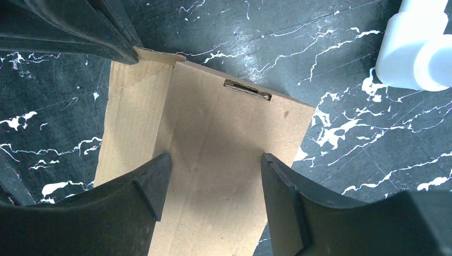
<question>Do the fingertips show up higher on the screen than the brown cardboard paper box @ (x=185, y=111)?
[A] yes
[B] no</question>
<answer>[B] no</answer>
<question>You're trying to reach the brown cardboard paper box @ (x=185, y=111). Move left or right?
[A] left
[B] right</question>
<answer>[A] left</answer>
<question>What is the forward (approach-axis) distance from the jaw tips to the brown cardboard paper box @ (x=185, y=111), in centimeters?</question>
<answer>1.7 cm.</answer>
